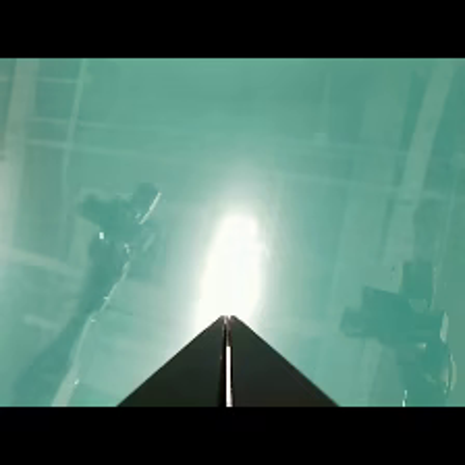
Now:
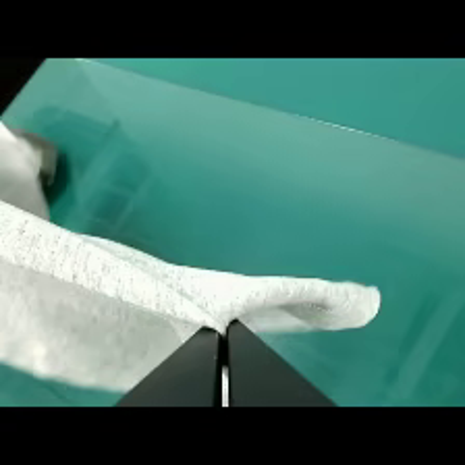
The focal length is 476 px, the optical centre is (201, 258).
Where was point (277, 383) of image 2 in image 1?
on the gripper
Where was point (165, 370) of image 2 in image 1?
on the gripper
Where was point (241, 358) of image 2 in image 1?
on the gripper
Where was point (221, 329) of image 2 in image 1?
moved
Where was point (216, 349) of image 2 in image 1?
on the gripper
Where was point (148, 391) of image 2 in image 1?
on the gripper
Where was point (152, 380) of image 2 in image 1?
on the gripper
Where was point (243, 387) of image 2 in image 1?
on the gripper
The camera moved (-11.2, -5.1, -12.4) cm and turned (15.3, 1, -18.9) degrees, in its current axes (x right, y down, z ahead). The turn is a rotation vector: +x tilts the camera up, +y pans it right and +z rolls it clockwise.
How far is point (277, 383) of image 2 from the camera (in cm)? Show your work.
In image 1: it moves with the camera, so can't triangulate
Estimated depth: about 11.3 cm
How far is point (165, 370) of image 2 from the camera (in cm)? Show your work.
In image 1: it moves with the camera, so can't triangulate
Estimated depth: about 12.1 cm
